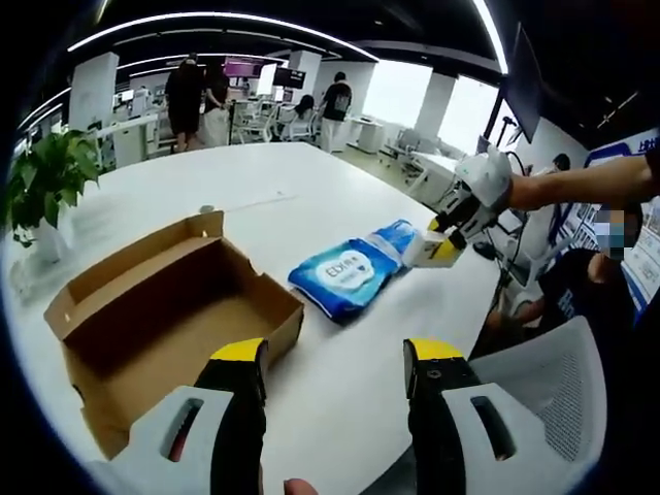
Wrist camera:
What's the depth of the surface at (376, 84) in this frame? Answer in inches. ~176.7 in
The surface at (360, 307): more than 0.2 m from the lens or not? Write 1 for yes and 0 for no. 1
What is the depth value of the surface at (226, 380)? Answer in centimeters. ~6.6 cm
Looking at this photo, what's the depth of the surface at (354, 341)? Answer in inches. ~11.5 in
